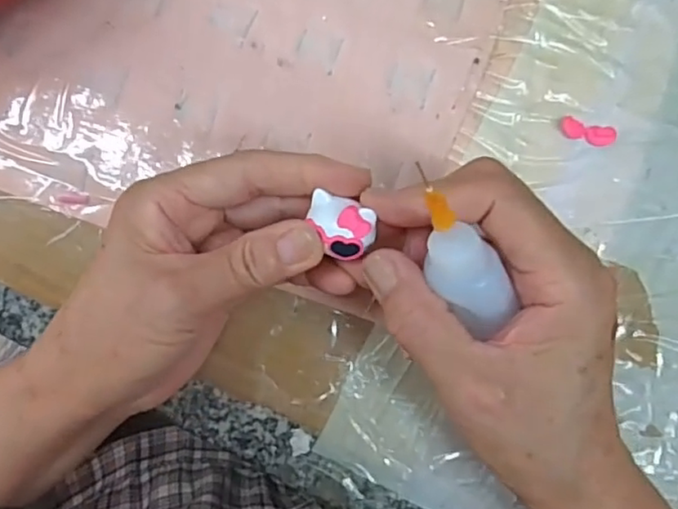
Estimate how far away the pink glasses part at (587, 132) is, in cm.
27.3
